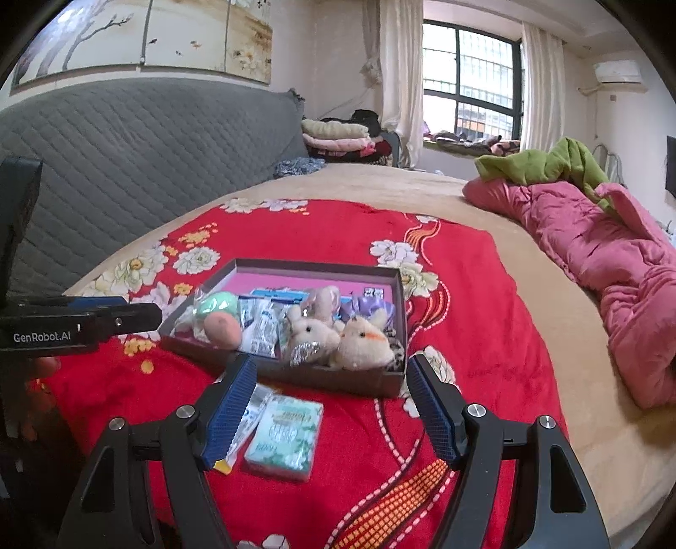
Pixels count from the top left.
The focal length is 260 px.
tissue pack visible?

Yes.

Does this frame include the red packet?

No.

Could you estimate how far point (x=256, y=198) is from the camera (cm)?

90.1 cm.

